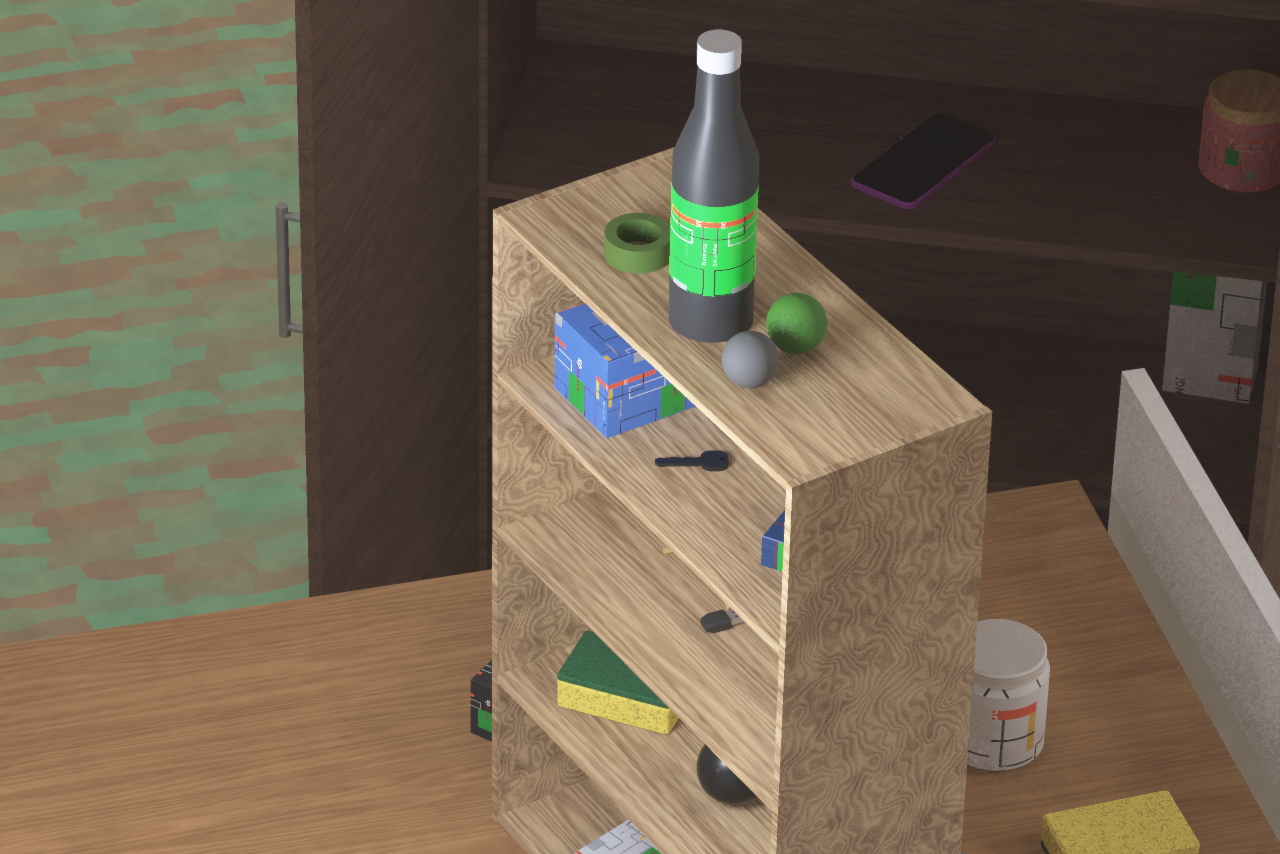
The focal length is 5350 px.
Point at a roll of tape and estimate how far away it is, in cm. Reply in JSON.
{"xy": [633, 253], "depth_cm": 380.8}
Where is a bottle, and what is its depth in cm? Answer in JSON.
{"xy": [714, 202], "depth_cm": 368.1}
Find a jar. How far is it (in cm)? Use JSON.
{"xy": [1007, 696], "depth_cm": 423.1}
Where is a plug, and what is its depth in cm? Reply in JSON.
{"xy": [720, 620], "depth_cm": 394.7}
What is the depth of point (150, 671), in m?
4.365
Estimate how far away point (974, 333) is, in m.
5.564
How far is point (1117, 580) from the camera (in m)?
4.484
